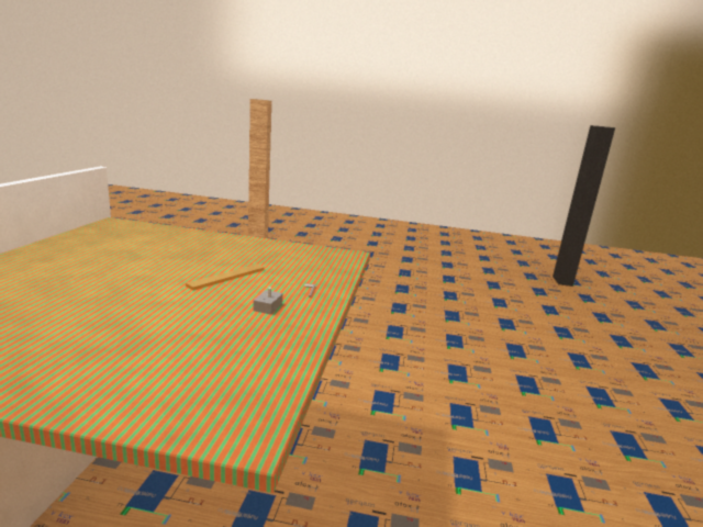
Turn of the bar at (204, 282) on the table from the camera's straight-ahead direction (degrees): 37
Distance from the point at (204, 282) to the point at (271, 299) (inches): 7.8
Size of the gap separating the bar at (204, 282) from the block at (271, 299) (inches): 5.7
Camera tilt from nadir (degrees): 71
